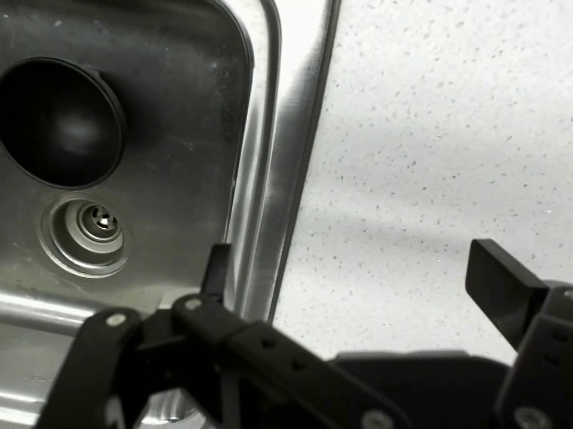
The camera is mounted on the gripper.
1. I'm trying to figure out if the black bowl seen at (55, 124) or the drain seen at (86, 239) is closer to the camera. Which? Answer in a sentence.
Comparing the black bowl seen at (55, 124) and the drain seen at (86, 239), the smaller distance from the camera belongs to the black bowl.
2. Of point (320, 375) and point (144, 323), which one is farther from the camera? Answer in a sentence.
Between point (144, 323) and point (320, 375), the object deeper in the scene is point (144, 323).
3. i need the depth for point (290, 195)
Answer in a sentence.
Seen from the camera, point (290, 195) lies at a depth of 33.2 cm.
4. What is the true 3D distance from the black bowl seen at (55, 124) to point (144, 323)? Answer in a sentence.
The distance separating the black bowl seen at (55, 124) and point (144, 323) is roughly 38.8 cm.
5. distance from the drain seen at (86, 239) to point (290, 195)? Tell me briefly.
The drain seen at (86, 239) and point (290, 195) are 31.0 cm apart.
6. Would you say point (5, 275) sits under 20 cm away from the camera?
no
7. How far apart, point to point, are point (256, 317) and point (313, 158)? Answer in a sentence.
A string stretched from point (256, 317) to point (313, 158) would measure 14.3 cm.
